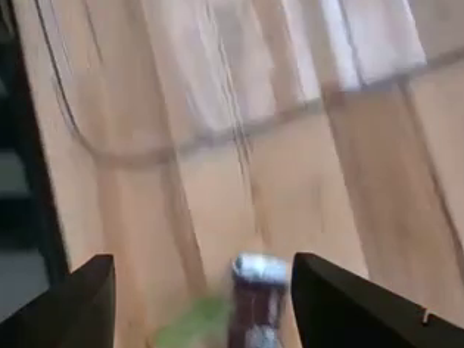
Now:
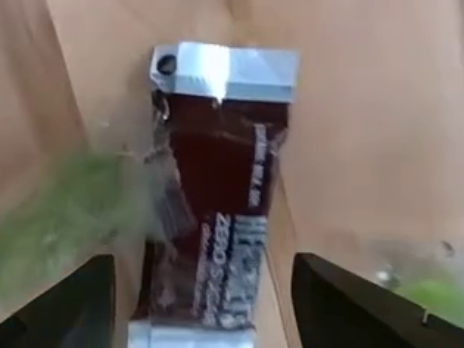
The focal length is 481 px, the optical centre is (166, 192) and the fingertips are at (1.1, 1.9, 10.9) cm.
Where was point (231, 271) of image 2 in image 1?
out of view
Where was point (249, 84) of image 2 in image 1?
[271, 274]
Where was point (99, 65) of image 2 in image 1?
[214, 261]
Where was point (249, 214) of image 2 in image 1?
[269, 326]
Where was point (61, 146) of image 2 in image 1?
[197, 291]
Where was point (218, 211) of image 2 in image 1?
[254, 323]
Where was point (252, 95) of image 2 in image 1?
[268, 278]
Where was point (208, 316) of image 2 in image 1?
out of view
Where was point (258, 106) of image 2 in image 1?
[270, 283]
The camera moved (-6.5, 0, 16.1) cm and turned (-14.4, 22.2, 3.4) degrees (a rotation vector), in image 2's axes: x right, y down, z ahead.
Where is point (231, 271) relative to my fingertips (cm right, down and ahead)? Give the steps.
In image 1: out of view, so can't triangulate
Estimated depth ≈ 11.0 cm
Right of the camera = (x − centre x) × depth ÷ focal length = (231 − 166) × 11.0 ÷ 481 = 1.5 cm
Down from the camera = (y − centre y) × depth ÷ focal length = (271 − 192) × 11.0 ÷ 481 = 1.8 cm
From the fingertips = (right, down, depth) − fingertips = (1.5, 1.8, 11.0) − (1.1, 1.9, 10.9) = (0.4, -0.1, 0.1) cm
Between the fingers? yes
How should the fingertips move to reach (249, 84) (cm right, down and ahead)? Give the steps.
In image 1: (271, 274)
Lens distortion: small
Without the rotation = (271, 274) rotated by (14.4, -22.2, -3.4) degrees = (82, 150)
Shift in x = 82 − 249 = -167 px
Pixels from centre = 82 − 166 = -84 px
Depth = (focal length × move right − pixels from centre × move ahead) ÷ shift = (481 × (-6.5) − (-84) × 16.1) ÷ (-167) = (-3126.5 − (-1352.4)) ÷ (-167) = -1774.1 ÷ (-167) = 10.6 cm
Right of the camera = (x − centre x) × depth ÷ focal length = (249 − 166) × 10.6 ÷ 481 = 1.8 cm
Down from the camera = (y − centre y) × depth ÷ focal length = (84 − 192) × 10.6 ÷ 481 = -2.4 cm
From the fingertips = (right, down, depth) − fingertips = (1.8, -2.4, 10.6) − (1.1, 1.9, 10.9) = (0.7, -4.3, -0.3) cm
Between the fingers? no
